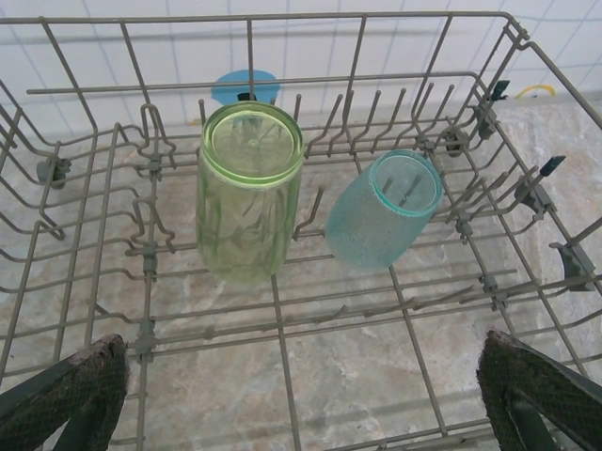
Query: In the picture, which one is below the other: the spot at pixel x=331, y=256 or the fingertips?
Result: The fingertips.
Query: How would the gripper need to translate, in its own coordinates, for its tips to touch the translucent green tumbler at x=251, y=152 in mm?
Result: 30 millimetres left, 12 millimetres up, 143 millimetres forward.
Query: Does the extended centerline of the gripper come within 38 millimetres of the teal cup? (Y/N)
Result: N.
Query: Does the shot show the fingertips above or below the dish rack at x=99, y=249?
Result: Below.
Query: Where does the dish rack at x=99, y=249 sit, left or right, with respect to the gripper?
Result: Left.
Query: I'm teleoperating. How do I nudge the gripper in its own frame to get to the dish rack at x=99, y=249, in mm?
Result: 159 millimetres left, 74 millimetres down, 176 millimetres forward.
